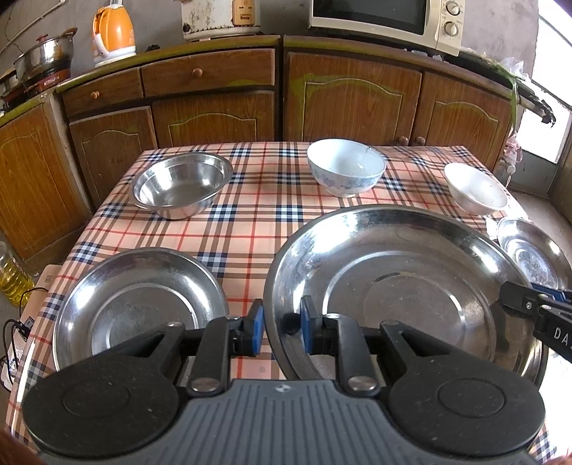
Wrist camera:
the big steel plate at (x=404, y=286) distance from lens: 19.1 cm.
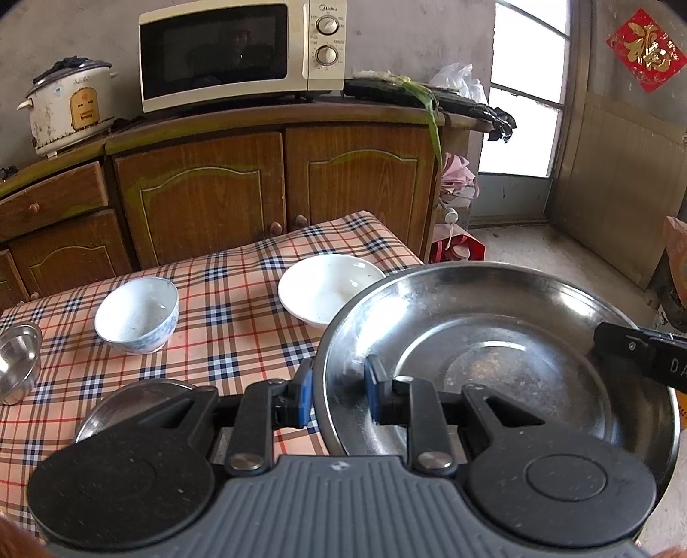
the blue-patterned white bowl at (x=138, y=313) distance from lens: 40.6 cm.
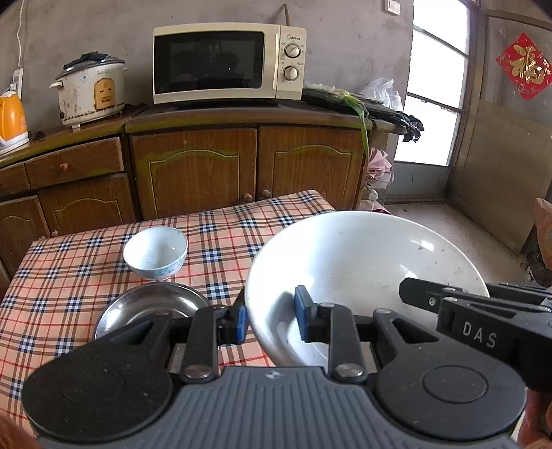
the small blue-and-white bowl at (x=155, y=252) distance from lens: 49.5 cm.
